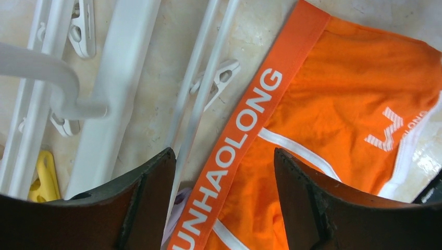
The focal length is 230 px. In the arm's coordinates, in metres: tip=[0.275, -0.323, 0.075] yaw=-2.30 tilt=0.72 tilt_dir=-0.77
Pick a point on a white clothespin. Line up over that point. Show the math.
White clothespin: at (219, 78)
Spot straight below the gripper: (222, 137)
Error right in the image ≈ -0.003 m
Error up in the image ≈ 0.053 m
Image right, in the arm's axes = (cos(yaw), sin(yaw)) = (cos(-2.30), sin(-2.30)) = (-0.666, -0.746)
Image up, in the arm's axes = (-sin(yaw), cos(yaw)) = (0.746, -0.666)
Move = error right × image right + error up × image up = -0.003 × (-0.666, -0.746) + 0.053 × (0.746, -0.666) = (0.042, -0.033) m
Goal = tip + move = (0.275, -0.323) + (0.042, -0.033) = (0.317, -0.356) m
Distance to move = √(0.042² + (-0.033)²) = 0.053 m
Lined up already (within 0.02 m)? 0.053 ≥ 0.02, so no
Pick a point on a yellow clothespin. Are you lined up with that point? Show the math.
Yellow clothespin: at (44, 177)
Spot straight below the gripper: (222, 137)
Error right in the image ≈ -0.153 m
Error up in the image ≈ -0.032 m
Image right, in the arm's axes = (cos(yaw), sin(yaw)) = (cos(-2.30), sin(-2.30)) = (-0.666, -0.746)
Image up, in the arm's axes = (-sin(yaw), cos(yaw)) = (0.746, -0.666)
Move = error right × image right + error up × image up = -0.153 × (-0.666, -0.746) + (-0.032) × (0.746, -0.666) = (0.078, 0.135) m
Goal = tip + move = (0.275, -0.323) + (0.078, 0.135) = (0.353, -0.188) m
Distance to move = √(0.078² + 0.135²) = 0.156 m
Lined up (within 0.02 m)? 0.156 ≥ 0.02, so no
